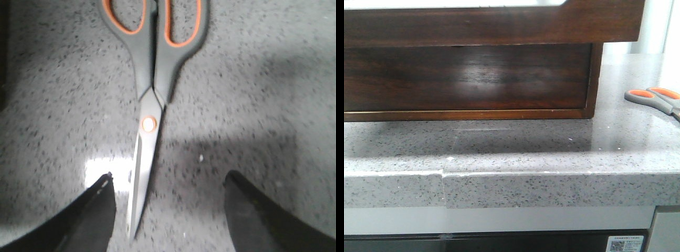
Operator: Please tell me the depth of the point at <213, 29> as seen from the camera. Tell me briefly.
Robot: Around 7 inches.
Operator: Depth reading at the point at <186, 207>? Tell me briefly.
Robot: I'd estimate 7 inches.
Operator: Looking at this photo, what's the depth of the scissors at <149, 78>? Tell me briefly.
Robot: Around 7 inches.
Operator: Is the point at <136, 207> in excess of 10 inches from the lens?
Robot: no
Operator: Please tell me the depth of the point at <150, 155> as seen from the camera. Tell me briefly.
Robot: 7 inches from the camera.
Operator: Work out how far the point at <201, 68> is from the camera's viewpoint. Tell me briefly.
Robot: Close to 7 inches.
